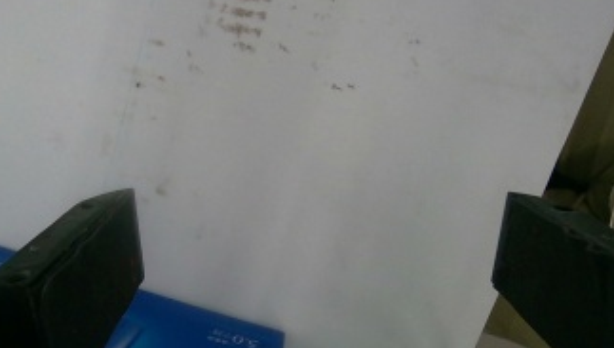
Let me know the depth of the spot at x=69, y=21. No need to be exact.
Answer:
around 27 cm
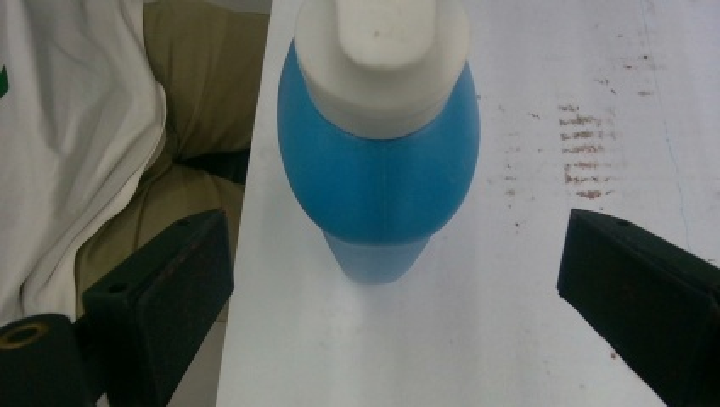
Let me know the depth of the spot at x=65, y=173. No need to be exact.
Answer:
around 30 cm
